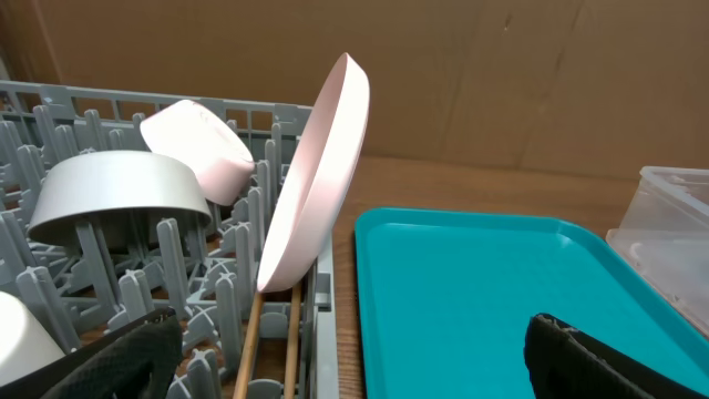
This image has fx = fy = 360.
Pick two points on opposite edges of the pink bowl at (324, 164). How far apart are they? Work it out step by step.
True size ~ 14.3 cm
Edges: (279, 289), (358, 66)
Apparent size = sqrt((358 - 279)**2 + (289 - 66)**2) = 237 px
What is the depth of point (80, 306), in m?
0.270
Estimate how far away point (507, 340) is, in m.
0.304
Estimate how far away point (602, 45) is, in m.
0.529
